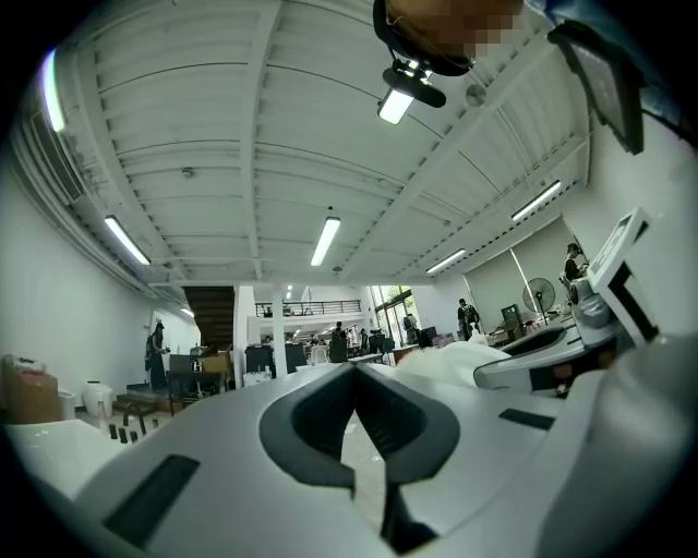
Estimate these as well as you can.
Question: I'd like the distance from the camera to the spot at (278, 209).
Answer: 2.046 meters from the camera.

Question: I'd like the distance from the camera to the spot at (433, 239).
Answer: 3.390 meters from the camera.

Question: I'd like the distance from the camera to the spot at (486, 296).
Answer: 4.308 meters from the camera.

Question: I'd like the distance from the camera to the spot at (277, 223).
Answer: 2.293 meters from the camera.

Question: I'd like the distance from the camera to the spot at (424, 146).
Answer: 1.466 meters from the camera.

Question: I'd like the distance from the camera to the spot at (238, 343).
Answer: 2.967 meters from the camera.

